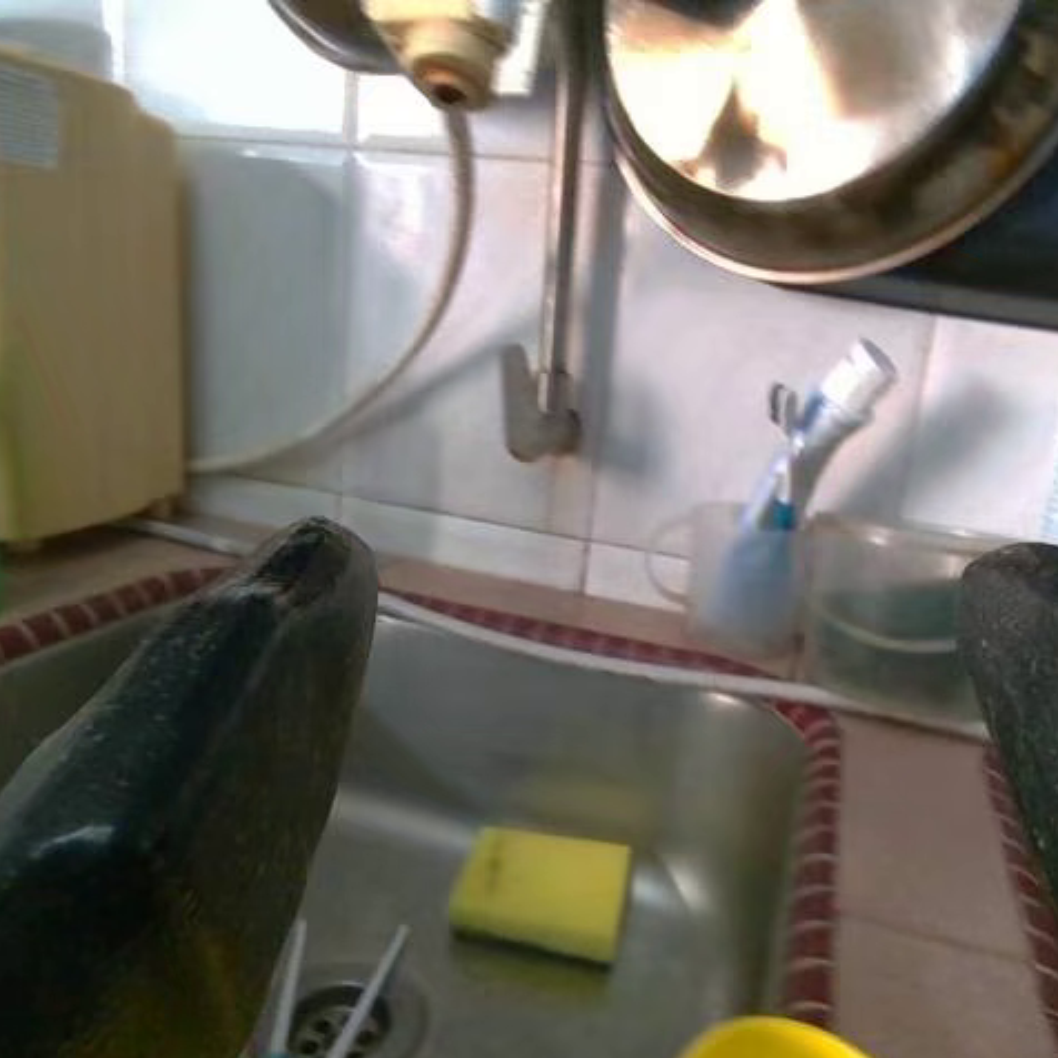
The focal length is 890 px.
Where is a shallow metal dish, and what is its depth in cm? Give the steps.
Location: (805, 143)
Edge pixels: (616, 142), (1054, 142)
Apparent size = 1054 − 616 = 438 px
Actual size ≈ 22.6 cm
Depth = focal length × actual size ÷ apparent size = 890 × 22.6 ÷ 438 = 45.9 cm
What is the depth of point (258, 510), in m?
0.668
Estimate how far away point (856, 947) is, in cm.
29.1
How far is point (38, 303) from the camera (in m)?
0.507
